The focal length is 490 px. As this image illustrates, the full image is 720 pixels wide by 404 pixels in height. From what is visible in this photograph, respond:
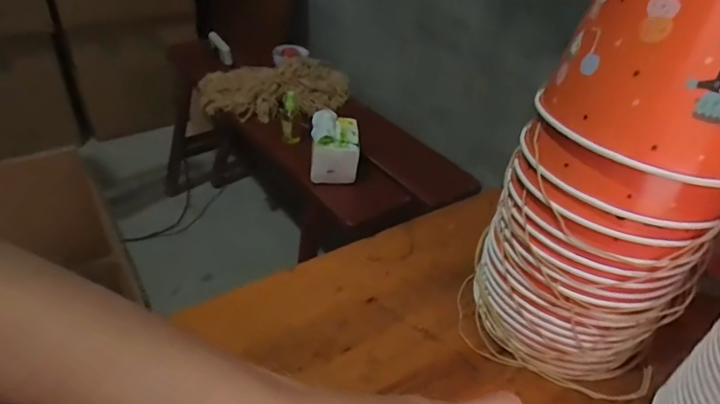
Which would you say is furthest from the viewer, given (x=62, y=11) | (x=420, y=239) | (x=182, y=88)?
(x=62, y=11)

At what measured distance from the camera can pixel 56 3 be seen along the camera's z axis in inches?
64.82

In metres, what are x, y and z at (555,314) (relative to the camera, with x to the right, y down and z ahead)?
(0.167, 0.096, 0.416)

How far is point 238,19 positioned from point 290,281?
4.838ft

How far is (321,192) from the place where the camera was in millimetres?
1014

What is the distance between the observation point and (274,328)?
17.84 inches

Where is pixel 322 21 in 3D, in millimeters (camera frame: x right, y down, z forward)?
(-125, -592, 1596)

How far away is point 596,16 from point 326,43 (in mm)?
1299

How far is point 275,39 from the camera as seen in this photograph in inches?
70.41

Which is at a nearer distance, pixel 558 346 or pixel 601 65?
pixel 601 65

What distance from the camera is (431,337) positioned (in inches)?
18.83

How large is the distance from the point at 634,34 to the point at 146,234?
1.387m

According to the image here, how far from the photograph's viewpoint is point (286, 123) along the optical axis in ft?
3.657

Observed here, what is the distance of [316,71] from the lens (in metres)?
1.287

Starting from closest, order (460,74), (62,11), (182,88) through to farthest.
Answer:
(460,74), (182,88), (62,11)

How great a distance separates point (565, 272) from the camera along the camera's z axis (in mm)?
392

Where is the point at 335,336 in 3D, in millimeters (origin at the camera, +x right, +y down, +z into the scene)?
(-24, 129, 465)

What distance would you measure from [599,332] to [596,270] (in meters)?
0.069

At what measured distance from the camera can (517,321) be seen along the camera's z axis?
0.448 metres

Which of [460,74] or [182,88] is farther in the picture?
[182,88]

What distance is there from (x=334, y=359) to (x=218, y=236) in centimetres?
117.5

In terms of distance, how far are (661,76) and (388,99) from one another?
1.221 m

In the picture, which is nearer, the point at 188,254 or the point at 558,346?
the point at 558,346
